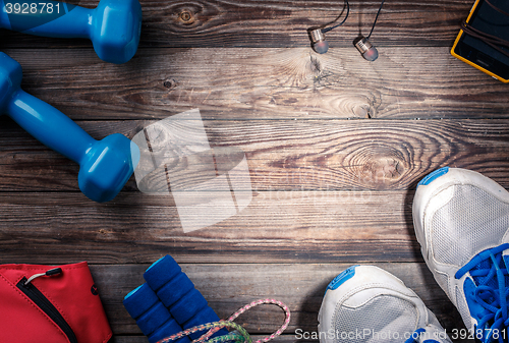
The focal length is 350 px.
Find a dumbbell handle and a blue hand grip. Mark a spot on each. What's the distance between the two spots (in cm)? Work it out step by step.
Dumbbell handle: pixel (50, 125), depth ≈ 44.2 cm
Blue hand grip: pixel (180, 295), depth ≈ 47.2 cm
Gap across the image ≈ 27.8 cm
Depth gap = 47.2 - 44.2 = 3.0 cm
Total distance = sqrt(gap across the image^2 + depth gap^2) = sqrt(27.8^2 + 3.0^2) = 28.0 cm
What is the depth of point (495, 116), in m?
0.52
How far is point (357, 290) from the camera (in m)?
0.49
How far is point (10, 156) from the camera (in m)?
0.51
